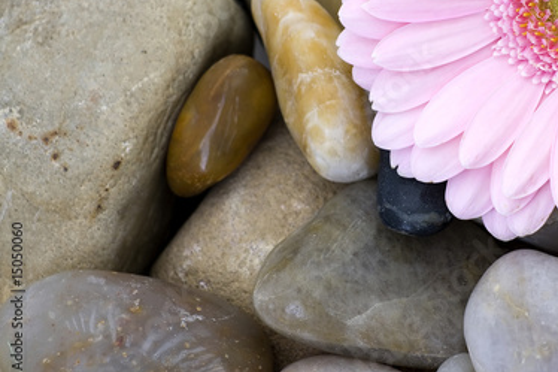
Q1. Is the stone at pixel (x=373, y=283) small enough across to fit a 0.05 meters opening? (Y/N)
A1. Y

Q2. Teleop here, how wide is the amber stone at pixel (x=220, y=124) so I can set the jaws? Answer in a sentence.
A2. The true width of the amber stone at pixel (x=220, y=124) is 0.018 meters.

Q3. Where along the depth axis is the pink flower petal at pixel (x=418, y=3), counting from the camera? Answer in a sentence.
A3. By my estimate, the pink flower petal at pixel (x=418, y=3) is 0.251 meters from the camera.

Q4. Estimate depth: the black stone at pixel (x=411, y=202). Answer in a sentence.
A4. The black stone at pixel (x=411, y=202) lies at roughly 0.259 meters from the camera.

